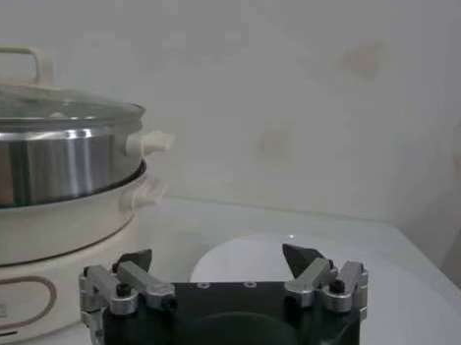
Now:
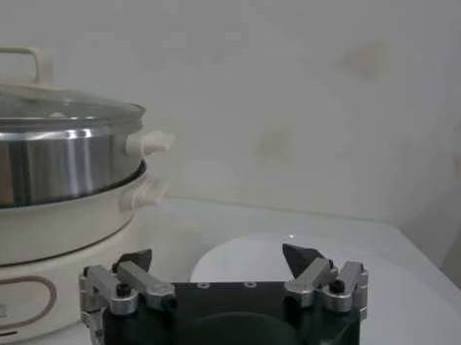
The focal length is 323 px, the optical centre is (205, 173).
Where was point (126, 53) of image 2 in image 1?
[75, 60]
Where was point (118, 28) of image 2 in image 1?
[68, 34]
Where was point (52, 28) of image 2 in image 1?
out of view
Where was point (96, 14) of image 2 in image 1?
[45, 19]
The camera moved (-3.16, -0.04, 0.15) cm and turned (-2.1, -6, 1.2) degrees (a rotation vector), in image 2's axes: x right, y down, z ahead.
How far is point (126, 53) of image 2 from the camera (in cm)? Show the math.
In image 1: (75, 60)
Lens distortion: small
With the camera's turn undone = (75, 60) rotated by (2.1, 6, -1.2) degrees = (109, 53)
Parallax in x = 109 − 126 = -17 px
Pixels from centre = 109 − 205 = -96 px
Depth = (focal length × move right − pixels from centre × move ahead) / parallax = (323 × (-3.16) − (-96) × 0.15) / (-17) = (-1020.68 − (-14.4)) / (-17) = -1006.28 / (-17) = 59.2 cm
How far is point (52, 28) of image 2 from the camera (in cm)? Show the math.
In image 1: out of view, so can't triangulate
Estimated depth ≈ 60.9 cm
